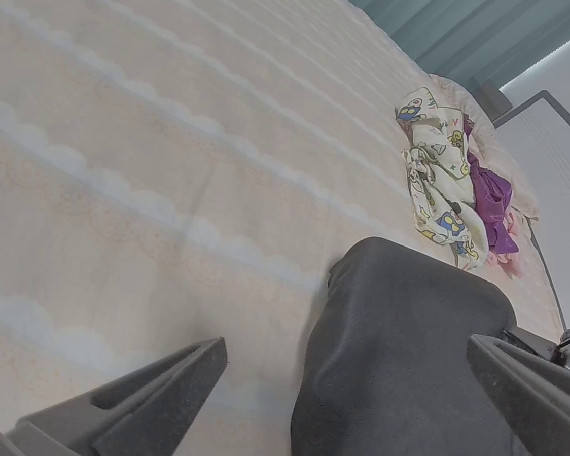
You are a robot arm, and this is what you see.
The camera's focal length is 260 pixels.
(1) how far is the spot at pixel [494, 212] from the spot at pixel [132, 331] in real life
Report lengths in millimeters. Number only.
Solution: 406
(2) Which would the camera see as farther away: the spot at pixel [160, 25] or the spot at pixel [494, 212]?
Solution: spot at pixel [494, 212]
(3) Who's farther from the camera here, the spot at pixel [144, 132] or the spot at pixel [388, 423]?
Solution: spot at pixel [144, 132]
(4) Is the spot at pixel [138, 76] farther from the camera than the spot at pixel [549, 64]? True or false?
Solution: false
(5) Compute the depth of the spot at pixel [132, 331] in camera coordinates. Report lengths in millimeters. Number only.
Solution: 112
